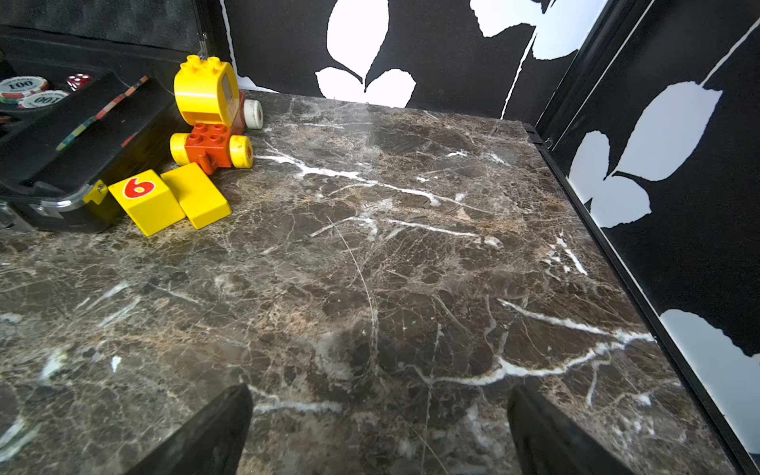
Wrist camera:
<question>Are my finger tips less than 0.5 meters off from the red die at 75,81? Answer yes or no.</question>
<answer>yes</answer>
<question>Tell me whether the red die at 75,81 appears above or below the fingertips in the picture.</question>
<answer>above</answer>
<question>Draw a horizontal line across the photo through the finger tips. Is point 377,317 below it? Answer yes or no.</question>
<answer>no</answer>
